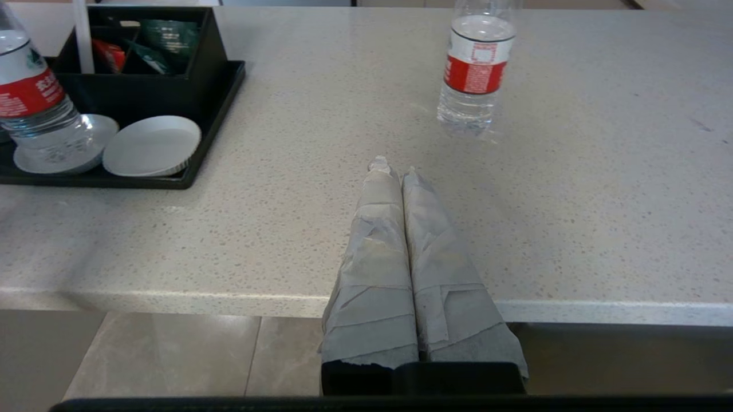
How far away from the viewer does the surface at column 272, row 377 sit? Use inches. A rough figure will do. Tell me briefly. Close to 41 inches.
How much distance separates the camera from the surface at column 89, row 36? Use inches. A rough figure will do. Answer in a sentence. That's 17 inches.
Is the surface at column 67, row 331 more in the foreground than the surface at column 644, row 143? No.
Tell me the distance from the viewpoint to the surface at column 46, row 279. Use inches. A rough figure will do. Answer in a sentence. Its depth is about 13 inches.
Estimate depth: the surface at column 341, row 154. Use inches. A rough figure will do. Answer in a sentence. That's 17 inches.
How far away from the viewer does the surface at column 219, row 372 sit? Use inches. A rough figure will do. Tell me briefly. Estimated at 41 inches.
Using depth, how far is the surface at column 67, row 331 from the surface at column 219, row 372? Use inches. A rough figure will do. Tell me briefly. Looks like 18 inches.
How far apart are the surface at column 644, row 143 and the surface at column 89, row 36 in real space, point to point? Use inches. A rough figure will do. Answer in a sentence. That's roughly 26 inches.
